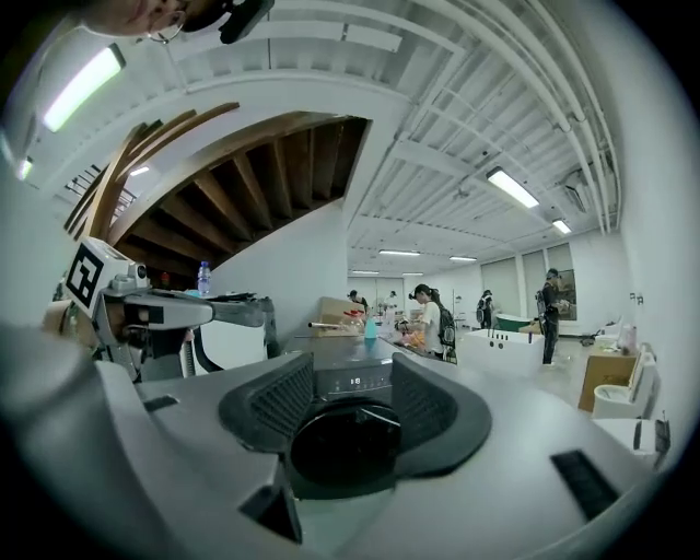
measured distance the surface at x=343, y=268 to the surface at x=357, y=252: 2739 mm
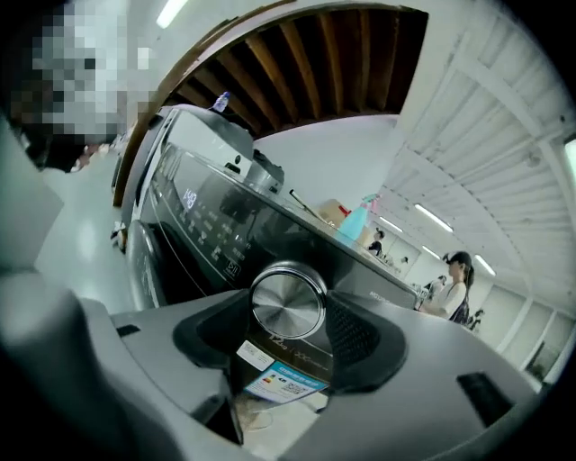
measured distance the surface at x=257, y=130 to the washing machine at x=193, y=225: 2069 mm
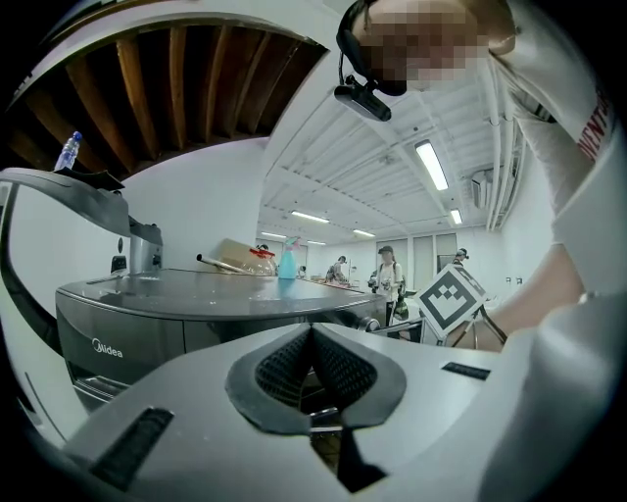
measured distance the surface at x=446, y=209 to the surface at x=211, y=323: 4640 mm
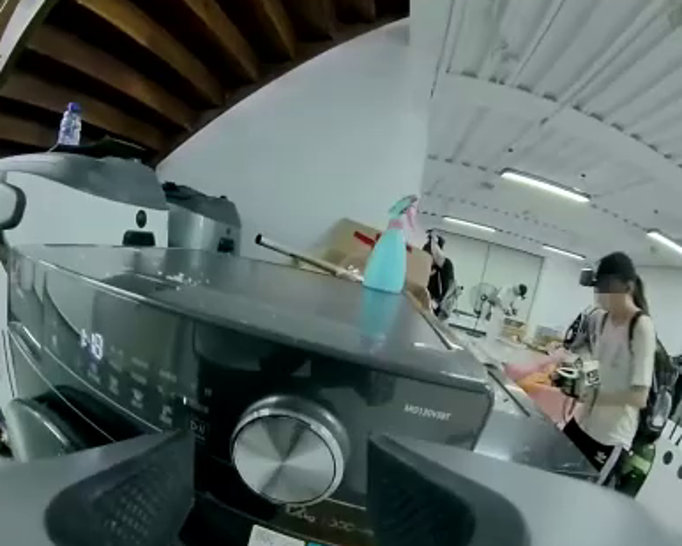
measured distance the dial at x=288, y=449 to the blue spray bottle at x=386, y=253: 457 mm
